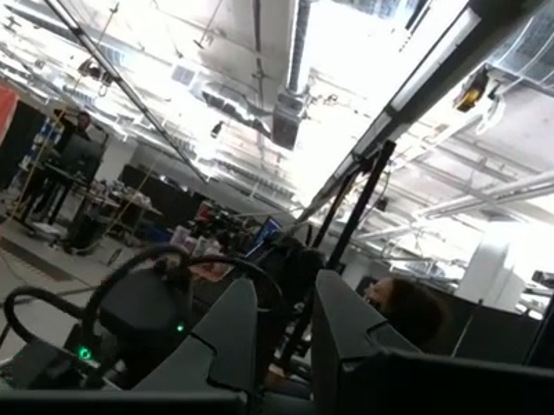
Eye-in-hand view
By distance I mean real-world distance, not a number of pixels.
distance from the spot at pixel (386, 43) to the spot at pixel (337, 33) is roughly 0.41 m
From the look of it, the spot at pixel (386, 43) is 3.57 m from the camera.
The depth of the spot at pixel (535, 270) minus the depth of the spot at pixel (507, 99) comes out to 1.15 m.
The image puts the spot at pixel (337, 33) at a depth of 3.74 m.
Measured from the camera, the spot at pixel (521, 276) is 4.97 m away.
